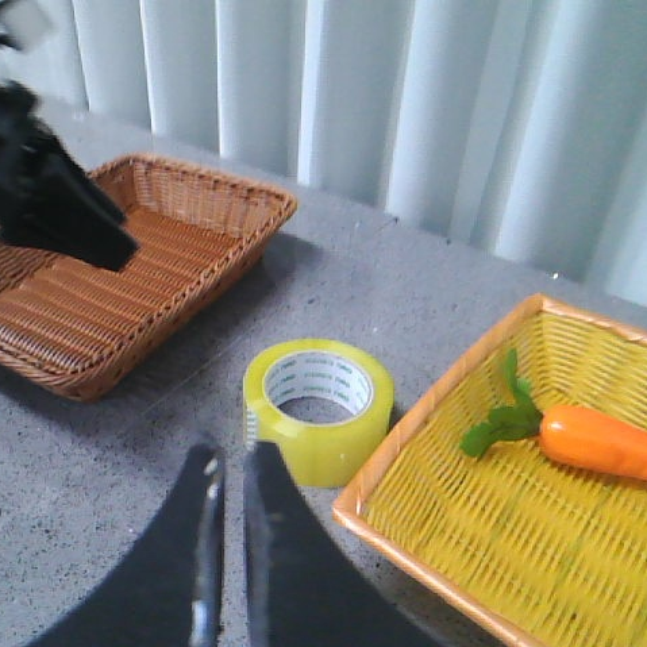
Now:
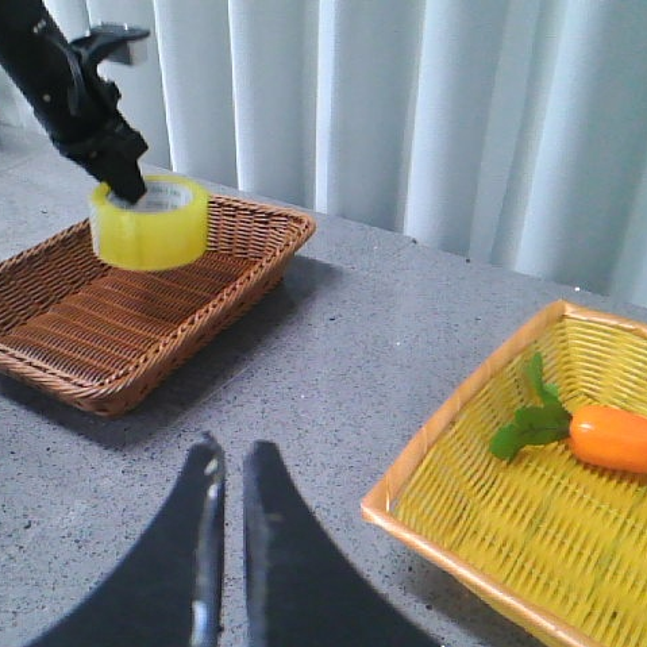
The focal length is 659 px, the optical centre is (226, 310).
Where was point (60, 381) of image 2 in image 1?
[32, 368]
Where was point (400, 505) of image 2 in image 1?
[370, 507]
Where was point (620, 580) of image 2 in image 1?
[581, 582]
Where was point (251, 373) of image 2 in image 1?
[227, 357]
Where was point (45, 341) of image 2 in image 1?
[17, 318]
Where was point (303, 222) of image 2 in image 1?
[284, 199]
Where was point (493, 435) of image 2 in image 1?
[465, 433]
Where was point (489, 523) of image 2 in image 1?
[457, 521]
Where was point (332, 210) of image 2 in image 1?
[315, 183]
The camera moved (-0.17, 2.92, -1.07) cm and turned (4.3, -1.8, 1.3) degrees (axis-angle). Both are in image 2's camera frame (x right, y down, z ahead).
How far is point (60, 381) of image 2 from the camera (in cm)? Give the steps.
In image 1: (32, 368)
Lens distortion: small
Corrected for the turn = (32, 368) rotated by (-4.3, 1.8, -1.3) degrees = (54, 422)
Shift in y = 422 − 381 = 41 px
Pixels from centre = 422 − 310 = 112 px
Depth = (focal length × move down − pixels from centre × move ahead) ÷ shift = (659 × 2.92 − 112 × (-1.07)) ÷ 41 = (1924.28 − (-119.84)) ÷ 41 = 2044.12 ÷ 41 = 49.9 cm
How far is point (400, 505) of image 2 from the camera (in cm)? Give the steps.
In image 1: (370, 507)
Lens distortion: small
Corrected for the turn = (370, 507) rotated by (-4.3, 1.8, -1.3) degrees = (401, 560)
Shift in y = 560 − 505 = 55 px
Pixels from centre = 560 − 310 = 250 px
Depth = (focal length × move down − pixels from centre × move ahead) ÷ shift = (659 × 2.92 − 250 × (-1.07)) ÷ 55 = (1924.28 − (-267.5)) ÷ 55 = 2191.78 ÷ 55 = 39.9 cm
